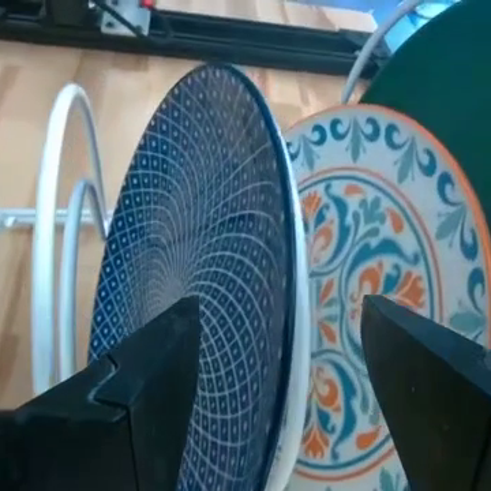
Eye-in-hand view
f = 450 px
TCP lateral offset to the blue dish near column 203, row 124 (inches; count right as positive): -1.1
forward TCP travel left to the blue dish (inches): 3.0
